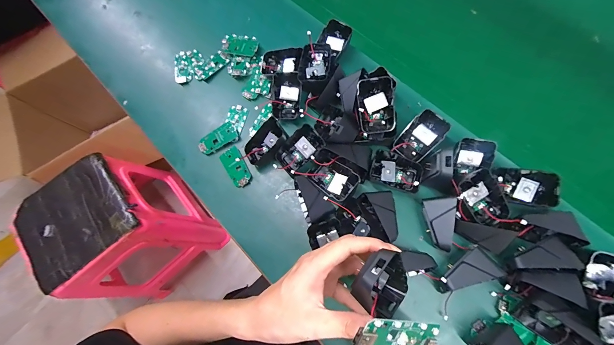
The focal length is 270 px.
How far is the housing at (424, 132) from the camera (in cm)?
37.6
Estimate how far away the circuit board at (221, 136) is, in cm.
43.0
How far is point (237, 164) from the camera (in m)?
0.408
